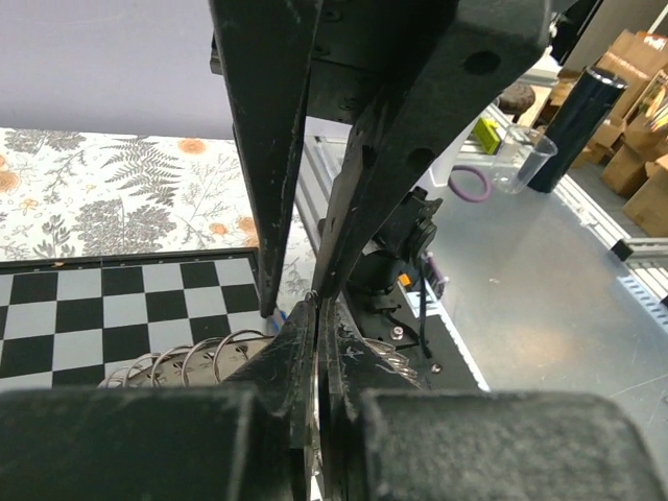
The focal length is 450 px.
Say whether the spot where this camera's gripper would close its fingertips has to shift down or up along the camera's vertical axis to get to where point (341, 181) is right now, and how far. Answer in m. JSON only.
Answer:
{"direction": "up", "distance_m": 0.045}

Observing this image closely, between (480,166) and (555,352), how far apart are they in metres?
0.398

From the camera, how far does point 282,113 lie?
106 mm

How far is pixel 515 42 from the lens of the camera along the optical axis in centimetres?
8.5

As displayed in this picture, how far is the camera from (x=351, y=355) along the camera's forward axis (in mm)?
94

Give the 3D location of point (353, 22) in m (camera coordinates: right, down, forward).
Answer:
(0.005, -0.054, 0.106)

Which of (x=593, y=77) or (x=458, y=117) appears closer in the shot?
(x=458, y=117)

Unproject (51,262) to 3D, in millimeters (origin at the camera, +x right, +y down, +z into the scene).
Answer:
(-265, 11, 415)

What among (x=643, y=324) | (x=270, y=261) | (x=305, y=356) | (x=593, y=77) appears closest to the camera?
(x=305, y=356)

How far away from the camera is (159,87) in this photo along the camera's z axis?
0.619 meters

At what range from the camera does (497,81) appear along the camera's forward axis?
95mm

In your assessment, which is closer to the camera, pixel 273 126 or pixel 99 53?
pixel 273 126

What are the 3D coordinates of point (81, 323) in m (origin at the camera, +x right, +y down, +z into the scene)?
(-0.216, 0.062, 0.380)

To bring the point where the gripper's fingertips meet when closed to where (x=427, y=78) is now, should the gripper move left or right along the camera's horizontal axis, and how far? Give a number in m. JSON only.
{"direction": "right", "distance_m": 0.023}

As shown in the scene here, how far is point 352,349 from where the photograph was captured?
9.8 centimetres

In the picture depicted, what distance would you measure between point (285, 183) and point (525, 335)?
1.627ft

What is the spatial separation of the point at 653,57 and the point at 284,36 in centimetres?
383.2

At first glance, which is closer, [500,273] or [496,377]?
[496,377]

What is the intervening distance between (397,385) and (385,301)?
1.405 ft

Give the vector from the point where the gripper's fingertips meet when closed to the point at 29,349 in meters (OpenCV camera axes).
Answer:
(-0.239, 0.058, 0.202)

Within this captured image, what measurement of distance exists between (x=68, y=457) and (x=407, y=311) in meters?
0.492

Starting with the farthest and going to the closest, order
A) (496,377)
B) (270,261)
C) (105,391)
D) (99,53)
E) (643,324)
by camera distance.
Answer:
(643,324) > (99,53) > (496,377) > (270,261) > (105,391)

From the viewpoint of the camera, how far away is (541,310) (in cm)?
58.0

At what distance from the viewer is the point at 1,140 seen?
1.793 ft

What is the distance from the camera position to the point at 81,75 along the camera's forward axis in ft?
1.893

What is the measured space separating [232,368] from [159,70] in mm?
436

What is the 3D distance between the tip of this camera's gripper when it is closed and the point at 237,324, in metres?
0.290
